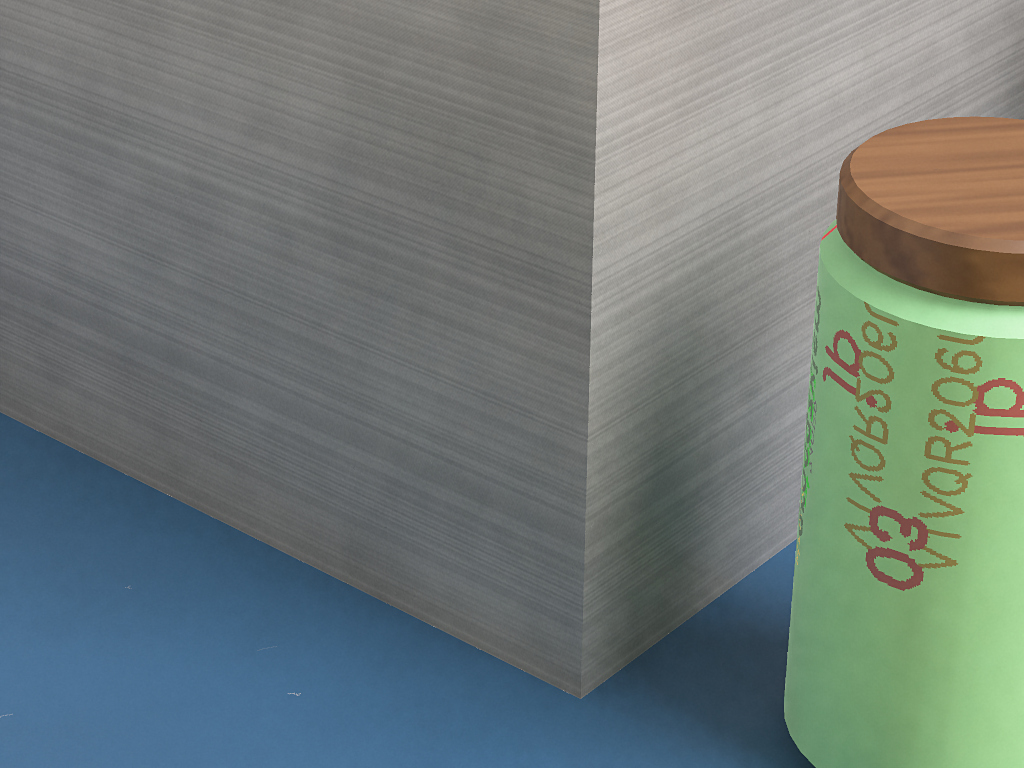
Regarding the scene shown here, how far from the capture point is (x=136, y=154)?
0.629m

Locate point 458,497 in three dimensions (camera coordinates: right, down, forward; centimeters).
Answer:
(-1.4, 2.9, 59.6)

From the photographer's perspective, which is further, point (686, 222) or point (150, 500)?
point (150, 500)

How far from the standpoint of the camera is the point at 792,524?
2.152 feet

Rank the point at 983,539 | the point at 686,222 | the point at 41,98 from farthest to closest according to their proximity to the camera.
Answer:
1. the point at 41,98
2. the point at 686,222
3. the point at 983,539

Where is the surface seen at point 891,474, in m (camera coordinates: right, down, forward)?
(0.083, 0.020, 0.510)

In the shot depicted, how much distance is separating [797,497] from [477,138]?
16.6 centimetres

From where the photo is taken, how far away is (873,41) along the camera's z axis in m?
0.604

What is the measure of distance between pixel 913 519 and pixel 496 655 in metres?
0.141

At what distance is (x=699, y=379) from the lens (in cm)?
59.0

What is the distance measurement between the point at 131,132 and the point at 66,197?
0.133 ft

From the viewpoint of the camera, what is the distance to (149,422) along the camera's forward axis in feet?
2.202

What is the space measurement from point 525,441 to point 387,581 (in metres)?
0.077

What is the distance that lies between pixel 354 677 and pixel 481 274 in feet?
0.376

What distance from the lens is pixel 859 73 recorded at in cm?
60.4

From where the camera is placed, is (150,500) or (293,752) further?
(150,500)

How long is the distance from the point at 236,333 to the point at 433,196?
0.094m

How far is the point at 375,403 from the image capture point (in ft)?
1.979

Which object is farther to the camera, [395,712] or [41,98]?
[41,98]

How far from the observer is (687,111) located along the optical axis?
54.6cm

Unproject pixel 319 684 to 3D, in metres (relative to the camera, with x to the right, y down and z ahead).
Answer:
(-0.049, 0.077, 0.599)

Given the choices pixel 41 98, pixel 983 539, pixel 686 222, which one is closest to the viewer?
pixel 983 539

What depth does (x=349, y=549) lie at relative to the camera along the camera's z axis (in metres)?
0.633
